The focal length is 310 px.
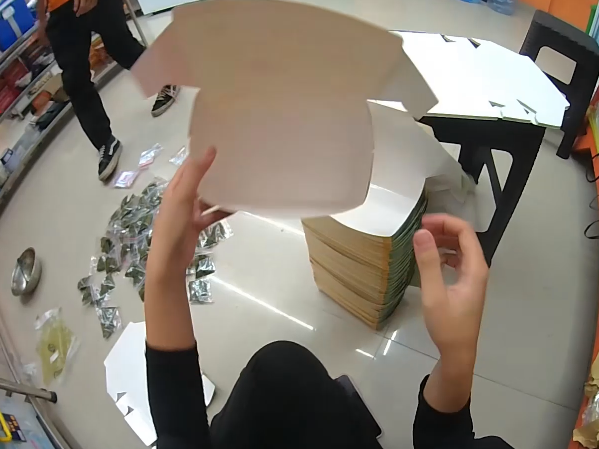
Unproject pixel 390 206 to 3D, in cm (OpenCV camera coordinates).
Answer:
(11.9, -2.5, 38.9)

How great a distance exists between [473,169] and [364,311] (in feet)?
1.89

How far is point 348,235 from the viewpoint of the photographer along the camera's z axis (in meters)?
0.42

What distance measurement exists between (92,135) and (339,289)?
1.30 m

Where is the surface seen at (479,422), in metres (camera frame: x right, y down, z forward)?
(0.389, 0.425, 0.472)

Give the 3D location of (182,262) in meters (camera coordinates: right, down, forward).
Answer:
(-0.120, 0.037, 0.293)

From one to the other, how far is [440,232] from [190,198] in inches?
9.27

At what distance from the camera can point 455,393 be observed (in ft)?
0.76

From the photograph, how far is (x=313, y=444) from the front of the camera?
0.43 meters

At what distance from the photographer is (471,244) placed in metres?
0.23

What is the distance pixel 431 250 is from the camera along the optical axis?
227 mm

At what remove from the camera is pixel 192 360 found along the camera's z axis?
1.057 feet

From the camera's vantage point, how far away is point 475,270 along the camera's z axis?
21.9 centimetres

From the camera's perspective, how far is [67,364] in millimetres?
704

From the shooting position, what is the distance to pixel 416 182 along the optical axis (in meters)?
0.41
